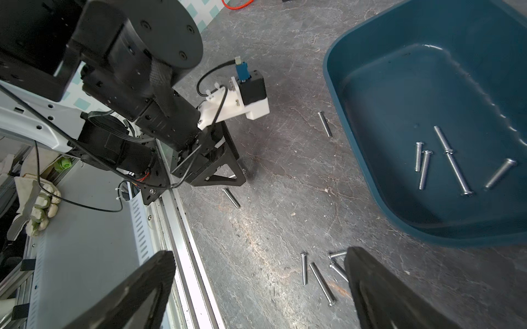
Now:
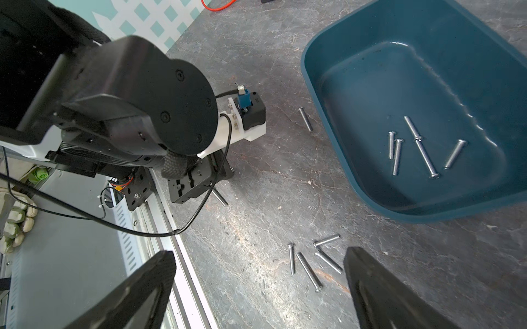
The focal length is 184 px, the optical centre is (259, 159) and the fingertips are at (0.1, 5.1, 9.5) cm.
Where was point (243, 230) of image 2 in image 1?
[254, 234]
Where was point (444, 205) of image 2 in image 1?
[479, 227]
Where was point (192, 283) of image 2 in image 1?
[202, 282]
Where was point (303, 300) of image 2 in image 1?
[315, 313]
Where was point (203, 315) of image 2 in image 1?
[211, 315]
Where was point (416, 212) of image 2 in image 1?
[445, 232]
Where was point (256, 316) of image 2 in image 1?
[265, 324]
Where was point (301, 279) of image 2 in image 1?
[313, 291]
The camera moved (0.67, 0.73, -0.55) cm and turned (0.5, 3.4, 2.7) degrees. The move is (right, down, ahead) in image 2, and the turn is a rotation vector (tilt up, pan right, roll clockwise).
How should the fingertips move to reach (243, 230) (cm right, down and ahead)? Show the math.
Same point in image 1: (254, 234)
Lens distortion: small
Without the rotation = (254, 234) rotated by (-0.5, -3.4, -2.7) degrees = (247, 237)
Disparity in y = 237 - 230 = 7 px, too small to triangulate
Depth ~ 28.0 cm
Right of the camera ~ -2.5 cm
Down from the camera ~ 10.2 cm
Offset = (right, down, depth) - fingertips = (-2.5, 10.2, 28.0) - (0.1, 5.1, 9.5) = (-2.6, 5.1, 18.5) cm
If I closed now, would that point be between the fingertips? no
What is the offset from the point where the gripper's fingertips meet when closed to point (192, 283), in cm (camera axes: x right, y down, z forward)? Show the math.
Same point in image 1: (202, 282)
Lens distortion: small
Without the rotation = (202, 282) rotated by (-0.5, -3.4, -2.7) degrees = (196, 290)
Disparity in y = 290 - 283 = 7 px, too small to triangulate
Depth ~ 28.6 cm
Right of the camera ~ -10.4 cm
Down from the camera ~ 17.9 cm
Offset = (right, down, depth) - fingertips = (-10.4, 17.9, 28.6) - (0.1, 5.1, 9.5) = (-10.5, 12.8, 19.1) cm
If I closed now, would that point be between the fingertips? no
